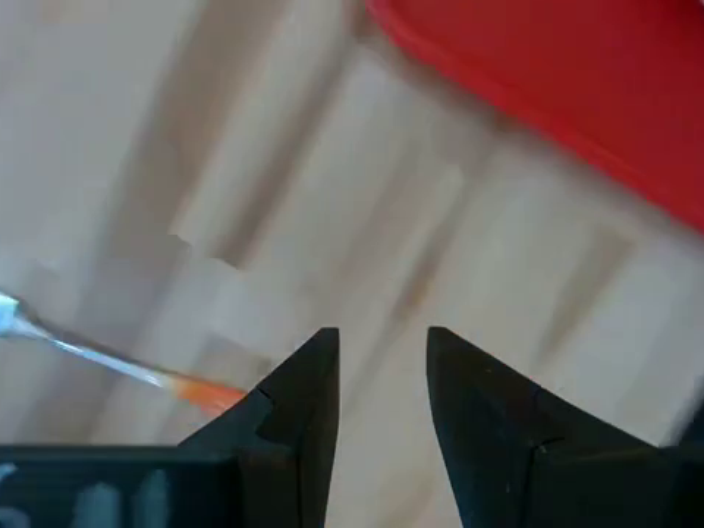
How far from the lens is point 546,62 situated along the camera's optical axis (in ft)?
0.927

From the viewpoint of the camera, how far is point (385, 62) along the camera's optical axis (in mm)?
270

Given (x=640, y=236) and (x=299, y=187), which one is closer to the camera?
(x=299, y=187)

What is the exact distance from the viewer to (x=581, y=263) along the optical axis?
0.308 m

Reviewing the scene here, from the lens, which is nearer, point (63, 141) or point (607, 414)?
point (63, 141)

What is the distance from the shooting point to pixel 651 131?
0.296 metres

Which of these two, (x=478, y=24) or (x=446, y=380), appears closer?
(x=446, y=380)

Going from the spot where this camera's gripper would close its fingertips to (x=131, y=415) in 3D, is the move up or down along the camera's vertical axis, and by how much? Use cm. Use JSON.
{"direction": "down", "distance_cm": 6.9}

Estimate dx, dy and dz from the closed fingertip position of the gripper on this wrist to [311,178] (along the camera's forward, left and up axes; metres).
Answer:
(0.163, 0.032, 0.069)

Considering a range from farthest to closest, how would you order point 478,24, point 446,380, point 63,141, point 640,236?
point 640,236 > point 478,24 > point 63,141 > point 446,380

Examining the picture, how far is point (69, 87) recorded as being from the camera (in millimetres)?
246

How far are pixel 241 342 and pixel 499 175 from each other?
185 mm

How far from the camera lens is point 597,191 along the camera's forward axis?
0.302 metres

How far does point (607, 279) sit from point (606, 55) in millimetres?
139

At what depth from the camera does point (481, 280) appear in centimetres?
29.9

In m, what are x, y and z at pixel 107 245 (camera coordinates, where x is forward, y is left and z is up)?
(0.260, 0.135, 0.010)

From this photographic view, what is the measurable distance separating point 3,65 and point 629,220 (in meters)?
0.373

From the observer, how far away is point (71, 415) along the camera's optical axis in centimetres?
26.9

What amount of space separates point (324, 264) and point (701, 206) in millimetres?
241

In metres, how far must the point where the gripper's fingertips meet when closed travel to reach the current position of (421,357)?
0.197

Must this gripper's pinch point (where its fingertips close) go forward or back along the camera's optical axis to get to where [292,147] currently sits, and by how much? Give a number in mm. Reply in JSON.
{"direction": "forward", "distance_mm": 159}

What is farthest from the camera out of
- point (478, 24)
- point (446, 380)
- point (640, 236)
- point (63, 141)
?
point (640, 236)

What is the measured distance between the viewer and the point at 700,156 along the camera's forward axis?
301 mm

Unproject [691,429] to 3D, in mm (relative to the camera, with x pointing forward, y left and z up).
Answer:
(340, -244, -119)

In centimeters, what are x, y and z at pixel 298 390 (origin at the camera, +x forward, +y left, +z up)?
(7.3, 0.8, -1.9)

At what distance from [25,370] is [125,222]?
102mm

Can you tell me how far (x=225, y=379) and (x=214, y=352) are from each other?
17 mm
